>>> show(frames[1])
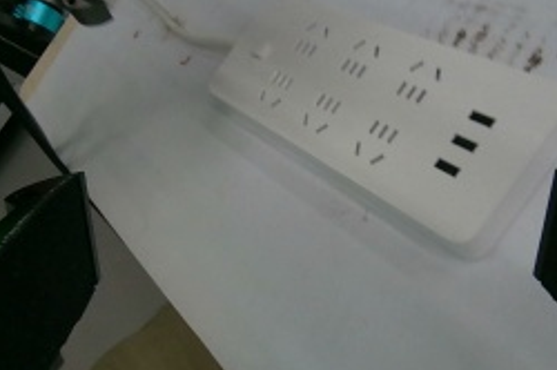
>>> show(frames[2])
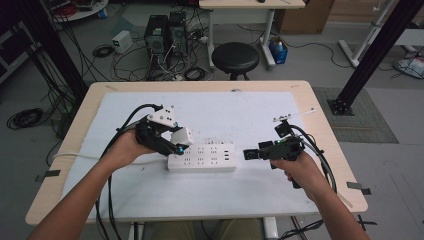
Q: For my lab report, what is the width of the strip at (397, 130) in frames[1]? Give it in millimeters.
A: 85 millimeters
